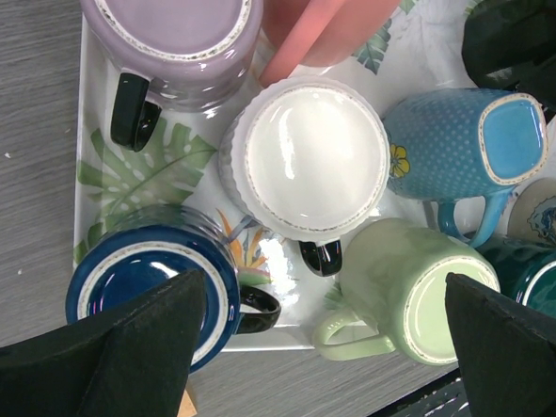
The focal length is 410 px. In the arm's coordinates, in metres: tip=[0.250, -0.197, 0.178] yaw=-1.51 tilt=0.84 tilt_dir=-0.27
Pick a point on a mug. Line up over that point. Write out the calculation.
Mug: at (468, 136)
Where the gripper would land: (252, 234)
Gap right in the image ≈ 0.105 m
Gap up in the image ≈ 0.063 m
Image right, in the arm's axes = (cos(yaw), sin(yaw)) = (cos(-1.51), sin(-1.51)) = (0.061, -0.998)
Image up, in the arm's axes = (-sin(yaw), cos(yaw)) = (0.998, 0.061)
Move = gap right × image right + gap up × image up = 0.105 × (0.061, -0.998) + 0.063 × (0.998, 0.061) = (0.069, -0.101) m
New position = tip + move = (0.250, -0.197) + (0.069, -0.101) = (0.319, -0.298) m
Length of the move = √(0.069² + (-0.101)²) = 0.122 m
Lined up before the move (within 0.02 m)? 0.122 ≥ 0.02, so no
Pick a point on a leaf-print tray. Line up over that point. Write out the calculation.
Leaf-print tray: at (406, 63)
Where the gripper would land: (252, 234)
Gap right in the image ≈ 0.120 m
Gap up in the image ≈ 0.132 m
Image right, in the arm's axes = (cos(yaw), sin(yaw)) = (cos(-1.51), sin(-1.51)) = (0.061, -0.998)
Image up, in the arm's axes = (-sin(yaw), cos(yaw)) = (0.998, 0.061)
Move = gap right × image right + gap up × image up = 0.120 × (0.061, -0.998) + 0.132 × (0.998, 0.061) = (0.139, -0.112) m
New position = tip + move = (0.250, -0.197) + (0.139, -0.112) = (0.389, -0.309) m
Length of the move = √(0.139² + (-0.112)²) = 0.179 m
Lined up before the move (within 0.02 m)? 0.179 ≥ 0.02, so no
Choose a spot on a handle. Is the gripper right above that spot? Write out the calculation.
Handle: at (135, 113)
Where the gripper would land: (252, 234)
Gap right in the image ≈ -0.070 m
Gap up in the image ≈ 0.071 m
Image right, in the arm's axes = (cos(yaw), sin(yaw)) = (cos(-1.51), sin(-1.51)) = (0.061, -0.998)
Image up, in the arm's axes = (-sin(yaw), cos(yaw)) = (0.998, 0.061)
Move = gap right × image right + gap up × image up = -0.070 × (0.061, -0.998) + 0.071 × (0.998, 0.061) = (0.067, 0.074) m
New position = tip + move = (0.250, -0.197) + (0.067, 0.074) = (0.317, -0.123) m
Length of the move = √(0.067² + 0.074²) = 0.100 m
Lined up (within 0.02 m)? 0.100 ≥ 0.02, so no
